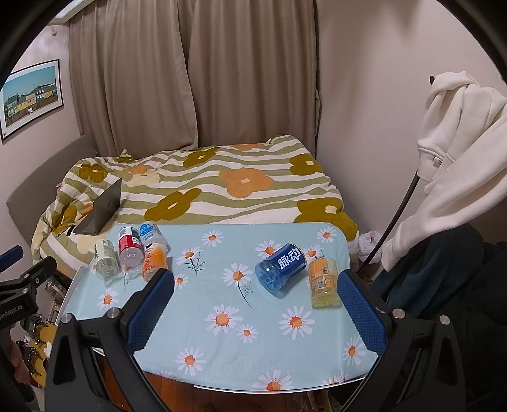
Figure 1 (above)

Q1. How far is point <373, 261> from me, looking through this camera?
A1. 72 centimeters

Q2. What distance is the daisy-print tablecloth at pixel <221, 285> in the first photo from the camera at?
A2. 38 centimeters

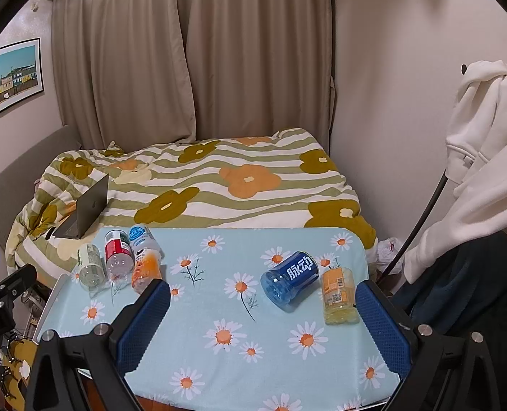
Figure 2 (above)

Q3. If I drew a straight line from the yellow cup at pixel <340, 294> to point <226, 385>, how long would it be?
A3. 22 centimeters

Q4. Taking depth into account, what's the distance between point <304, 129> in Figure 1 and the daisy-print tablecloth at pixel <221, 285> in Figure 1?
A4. 149 centimeters

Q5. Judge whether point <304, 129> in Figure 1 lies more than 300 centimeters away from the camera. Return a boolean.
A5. false

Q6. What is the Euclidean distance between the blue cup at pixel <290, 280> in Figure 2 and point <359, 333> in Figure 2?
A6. 15 centimeters

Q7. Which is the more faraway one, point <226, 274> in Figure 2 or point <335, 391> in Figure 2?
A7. point <226, 274> in Figure 2

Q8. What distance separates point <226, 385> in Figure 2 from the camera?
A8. 24 centimeters

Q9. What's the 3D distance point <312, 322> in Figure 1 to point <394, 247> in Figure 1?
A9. 20 centimeters

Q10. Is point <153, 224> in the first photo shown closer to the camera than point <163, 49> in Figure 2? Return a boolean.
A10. true

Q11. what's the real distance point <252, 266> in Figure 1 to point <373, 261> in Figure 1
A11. 62 centimeters

